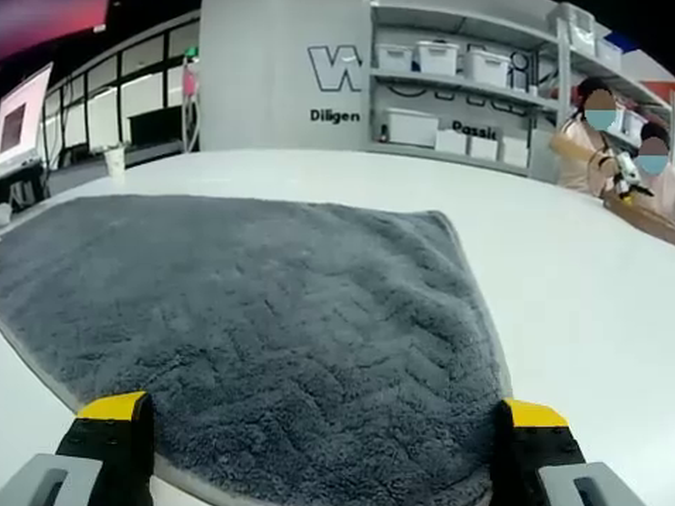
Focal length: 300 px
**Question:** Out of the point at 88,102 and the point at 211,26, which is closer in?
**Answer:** the point at 211,26

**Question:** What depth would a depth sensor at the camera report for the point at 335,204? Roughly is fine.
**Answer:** about 0.37 meters

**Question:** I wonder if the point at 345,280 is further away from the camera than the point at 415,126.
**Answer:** no

